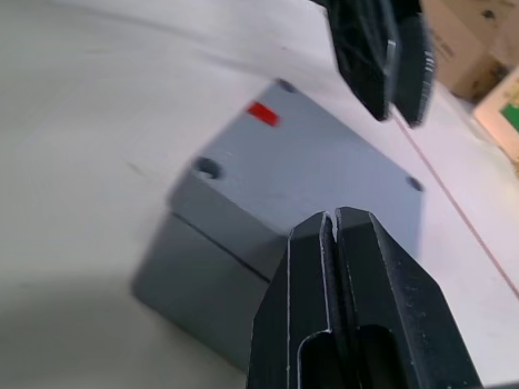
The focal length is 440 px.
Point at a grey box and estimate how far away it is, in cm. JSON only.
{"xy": [287, 163], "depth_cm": 12.2}
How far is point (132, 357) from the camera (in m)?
0.117
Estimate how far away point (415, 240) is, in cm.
12.7
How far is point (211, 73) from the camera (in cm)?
23.6
